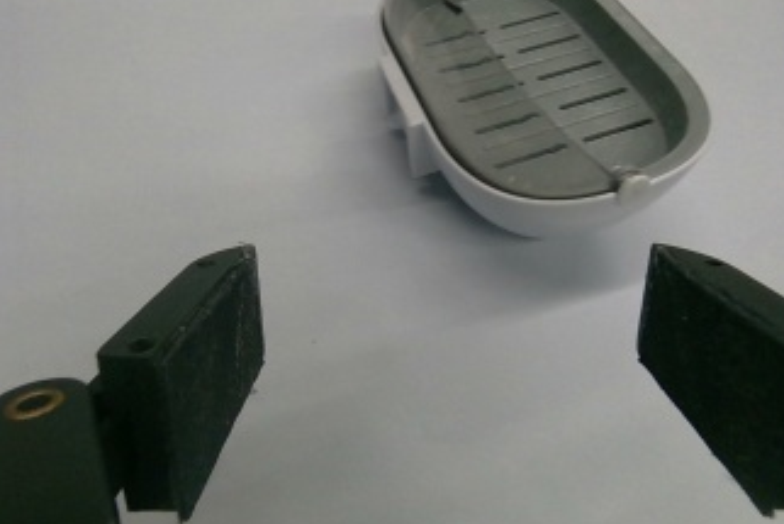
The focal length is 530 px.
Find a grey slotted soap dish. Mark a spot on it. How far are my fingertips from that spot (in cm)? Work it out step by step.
Where the fingertips would meet: pixel (442, 281), depth ≈ 11.4 cm
Grey slotted soap dish: pixel (549, 106), depth ≈ 18.3 cm
Ahead = object depth − fingertip depth = 18.3 − 11.4 = 6.9 cm
Right of the fingertips ≈ 4.3 cm
Down from the fingertips ≈ -5.6 cm
Distance = √(ahead² + right² + down²) = √(6.9² + 4.3² + (-5.6)²) = 9.9 cm
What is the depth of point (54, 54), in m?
0.207
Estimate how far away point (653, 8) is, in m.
0.316
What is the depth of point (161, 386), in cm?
6.5
